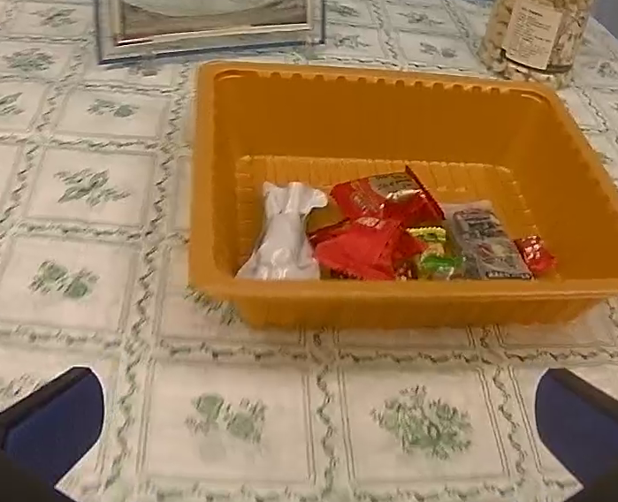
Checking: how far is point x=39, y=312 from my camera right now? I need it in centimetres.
34.9 cm
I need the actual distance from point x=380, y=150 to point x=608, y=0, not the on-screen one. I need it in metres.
0.660 m
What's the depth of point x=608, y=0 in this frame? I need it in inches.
35.2 in
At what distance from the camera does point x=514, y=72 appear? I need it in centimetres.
61.8 cm
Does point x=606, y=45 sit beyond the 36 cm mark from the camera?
yes
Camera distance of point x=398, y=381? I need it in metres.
0.351 m
